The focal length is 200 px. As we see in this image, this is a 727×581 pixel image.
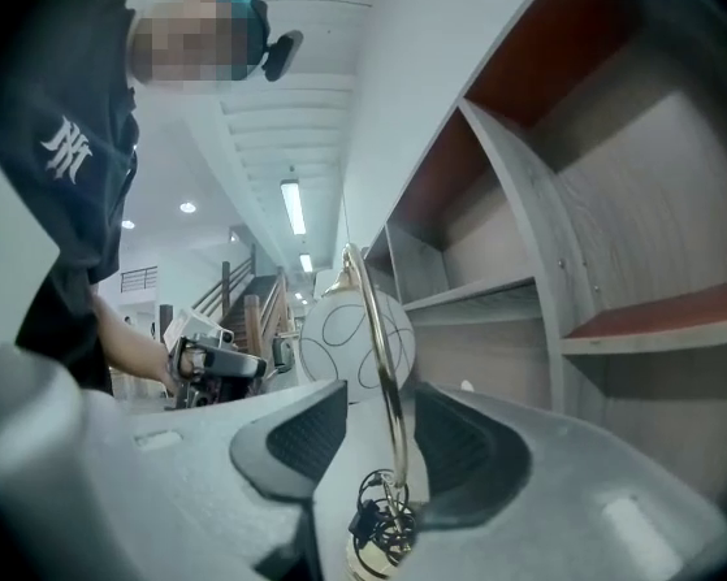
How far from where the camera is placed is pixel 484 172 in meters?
0.29

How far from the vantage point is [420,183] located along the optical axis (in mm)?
321

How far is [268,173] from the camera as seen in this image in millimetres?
2079

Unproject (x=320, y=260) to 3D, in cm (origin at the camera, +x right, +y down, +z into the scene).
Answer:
(-111.4, -76.7, 501.8)

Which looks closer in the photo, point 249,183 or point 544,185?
point 544,185

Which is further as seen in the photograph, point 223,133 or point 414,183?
point 223,133

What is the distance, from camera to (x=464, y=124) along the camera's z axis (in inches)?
7.38

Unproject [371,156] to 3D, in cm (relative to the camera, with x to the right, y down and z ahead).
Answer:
(3.3, -75.5, 97.7)

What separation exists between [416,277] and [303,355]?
32.6 centimetres

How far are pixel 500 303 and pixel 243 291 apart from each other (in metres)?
5.47

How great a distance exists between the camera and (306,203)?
281.6 cm

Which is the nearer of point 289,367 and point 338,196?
point 338,196

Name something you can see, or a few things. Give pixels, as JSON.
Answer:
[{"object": "thin brass arc stem", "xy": [388, 365]}]

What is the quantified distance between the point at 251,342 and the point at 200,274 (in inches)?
95.14

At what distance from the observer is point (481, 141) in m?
0.15

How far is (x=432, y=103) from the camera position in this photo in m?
0.40

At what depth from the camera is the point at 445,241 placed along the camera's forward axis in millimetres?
439

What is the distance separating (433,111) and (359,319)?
59.8cm
